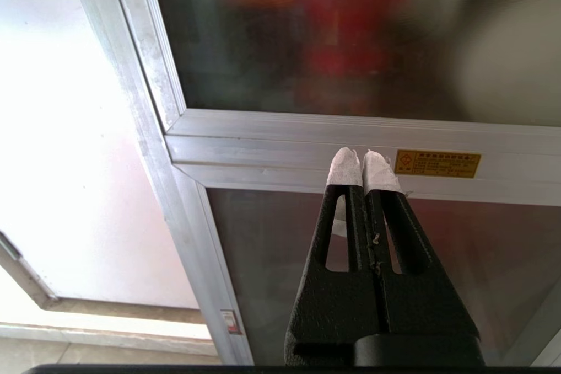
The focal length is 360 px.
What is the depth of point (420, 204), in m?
0.443
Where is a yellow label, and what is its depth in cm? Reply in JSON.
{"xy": [437, 164], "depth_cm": 40.0}
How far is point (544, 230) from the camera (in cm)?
45.3
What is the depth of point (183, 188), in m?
0.458
